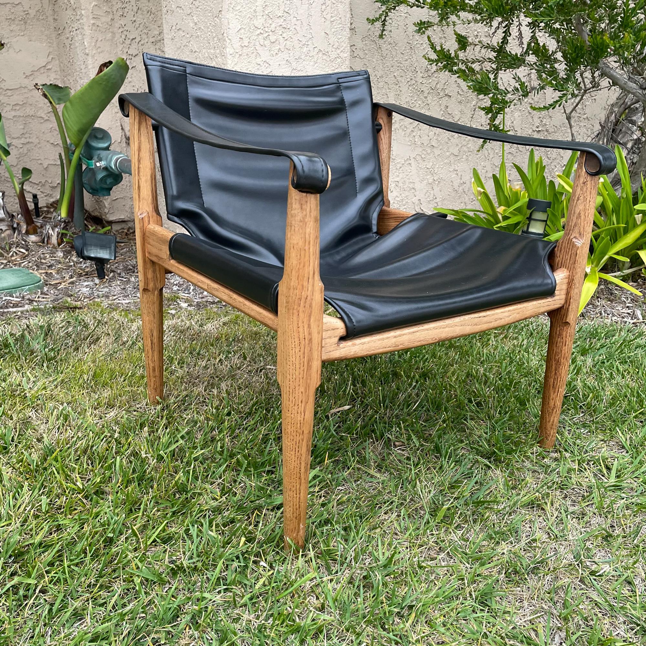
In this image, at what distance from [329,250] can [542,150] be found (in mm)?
2034

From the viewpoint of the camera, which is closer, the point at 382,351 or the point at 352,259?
the point at 382,351

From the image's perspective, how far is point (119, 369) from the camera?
5.96 feet

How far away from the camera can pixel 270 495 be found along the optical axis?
1354 mm

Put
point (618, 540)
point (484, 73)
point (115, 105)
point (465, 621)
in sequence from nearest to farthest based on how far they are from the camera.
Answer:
1. point (465, 621)
2. point (618, 540)
3. point (484, 73)
4. point (115, 105)

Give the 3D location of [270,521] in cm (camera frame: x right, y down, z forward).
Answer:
(-11, 40, 127)

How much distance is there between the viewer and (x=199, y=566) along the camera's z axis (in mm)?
1146

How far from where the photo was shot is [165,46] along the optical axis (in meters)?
2.47

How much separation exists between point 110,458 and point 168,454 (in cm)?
13

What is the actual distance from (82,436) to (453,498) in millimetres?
877

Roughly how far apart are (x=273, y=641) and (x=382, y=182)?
1.28 meters

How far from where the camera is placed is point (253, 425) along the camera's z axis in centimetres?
162

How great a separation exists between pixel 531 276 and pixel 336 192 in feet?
2.10

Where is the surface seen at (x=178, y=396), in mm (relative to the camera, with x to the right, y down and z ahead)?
(-399, 202, 1727)

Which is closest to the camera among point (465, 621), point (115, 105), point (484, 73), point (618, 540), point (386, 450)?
point (465, 621)

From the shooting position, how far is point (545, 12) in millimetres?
2074

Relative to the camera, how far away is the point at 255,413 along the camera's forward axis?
1.66 m

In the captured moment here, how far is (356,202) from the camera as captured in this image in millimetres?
1771

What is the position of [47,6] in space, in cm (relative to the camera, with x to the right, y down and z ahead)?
(-126, -144, 285)

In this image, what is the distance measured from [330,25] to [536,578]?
2.11 metres

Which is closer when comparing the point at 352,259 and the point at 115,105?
the point at 352,259

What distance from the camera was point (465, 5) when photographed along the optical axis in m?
2.30
